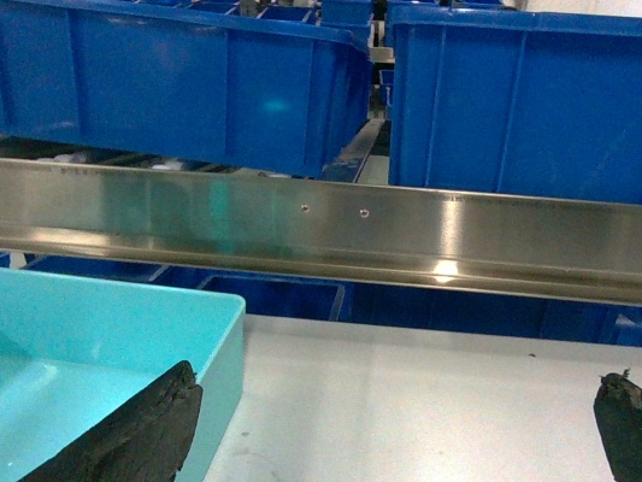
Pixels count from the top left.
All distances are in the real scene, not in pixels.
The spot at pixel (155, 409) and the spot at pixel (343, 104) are 624 mm apart.
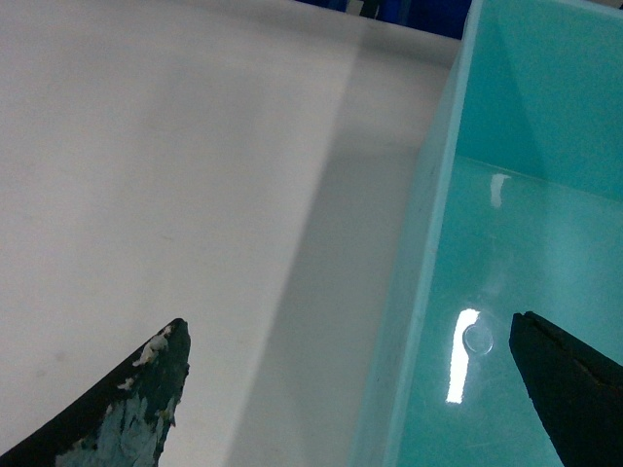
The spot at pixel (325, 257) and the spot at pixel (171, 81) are 156 mm apart.
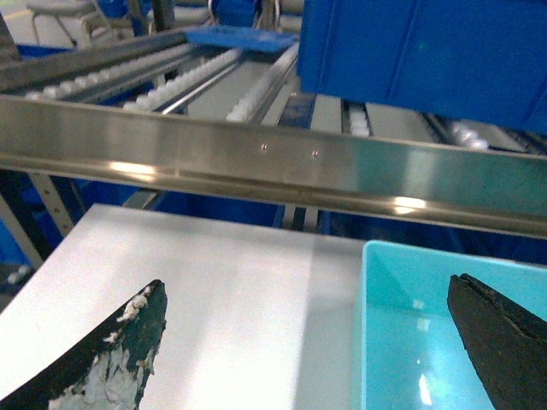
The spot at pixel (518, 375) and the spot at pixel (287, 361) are 314 mm apart.
